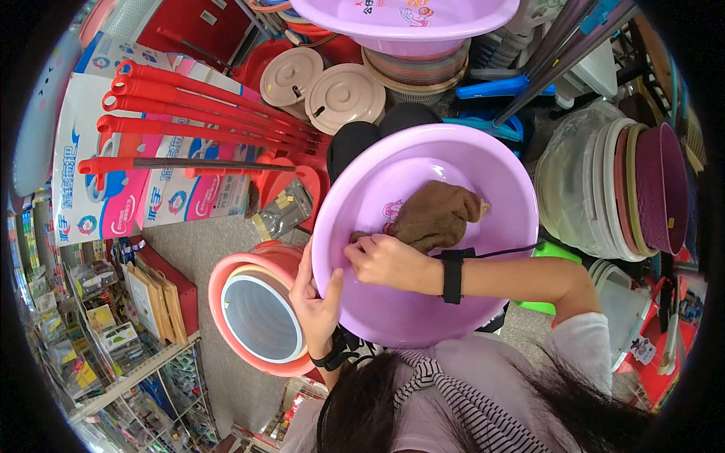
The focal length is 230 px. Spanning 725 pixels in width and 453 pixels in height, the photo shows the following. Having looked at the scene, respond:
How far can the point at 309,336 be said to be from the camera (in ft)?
0.906

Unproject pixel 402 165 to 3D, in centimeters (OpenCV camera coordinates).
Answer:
(6.7, -9.1, 35.2)

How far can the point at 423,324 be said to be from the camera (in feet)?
1.110

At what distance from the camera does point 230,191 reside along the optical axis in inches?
31.05

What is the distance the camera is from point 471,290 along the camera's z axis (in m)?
0.257

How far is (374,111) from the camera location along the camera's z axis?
548 mm

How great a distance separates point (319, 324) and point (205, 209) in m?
0.635

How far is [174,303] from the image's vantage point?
32.48 inches

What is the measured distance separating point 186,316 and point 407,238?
1.273 metres

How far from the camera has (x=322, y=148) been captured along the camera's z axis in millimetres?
806

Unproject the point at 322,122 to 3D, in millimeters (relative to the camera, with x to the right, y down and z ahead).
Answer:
(-103, -277, 585)

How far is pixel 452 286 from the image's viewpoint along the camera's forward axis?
0.268 meters

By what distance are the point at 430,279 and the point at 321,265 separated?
137 millimetres

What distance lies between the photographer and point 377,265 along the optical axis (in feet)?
0.930

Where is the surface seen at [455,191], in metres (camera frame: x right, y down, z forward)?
(0.141, -0.048, 0.324)

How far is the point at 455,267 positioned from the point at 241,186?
0.860m

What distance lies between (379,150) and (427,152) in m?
0.138
